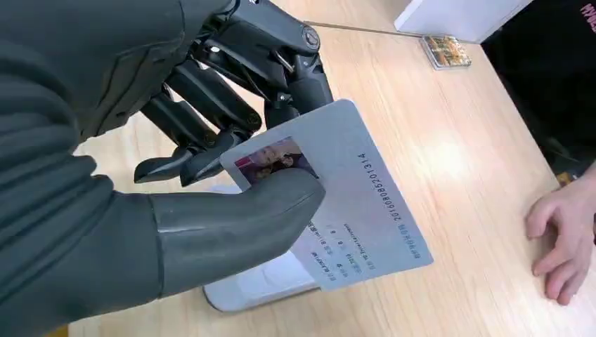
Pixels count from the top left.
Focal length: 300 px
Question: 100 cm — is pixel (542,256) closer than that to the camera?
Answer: Yep

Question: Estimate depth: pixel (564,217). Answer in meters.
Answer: 0.397 m

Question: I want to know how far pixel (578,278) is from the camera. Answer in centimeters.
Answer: 37.0 cm

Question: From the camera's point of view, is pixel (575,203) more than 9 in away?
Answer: Yep

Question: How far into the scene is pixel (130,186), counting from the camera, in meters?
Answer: 0.213 m

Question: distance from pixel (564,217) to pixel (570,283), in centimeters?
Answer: 8.5 cm

